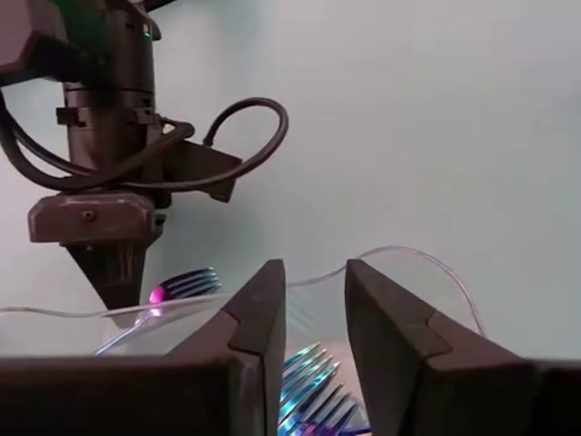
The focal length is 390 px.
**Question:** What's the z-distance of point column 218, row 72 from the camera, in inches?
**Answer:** About 17.2 in.

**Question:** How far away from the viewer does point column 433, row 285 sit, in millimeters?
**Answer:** About 266 mm.

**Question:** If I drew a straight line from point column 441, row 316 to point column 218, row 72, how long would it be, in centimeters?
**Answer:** About 42.2 cm.

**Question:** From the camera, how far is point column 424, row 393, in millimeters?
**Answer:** About 63 mm.

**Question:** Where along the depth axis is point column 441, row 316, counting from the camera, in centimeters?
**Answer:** About 7.3 cm.

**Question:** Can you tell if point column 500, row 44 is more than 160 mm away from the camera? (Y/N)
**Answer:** Y.

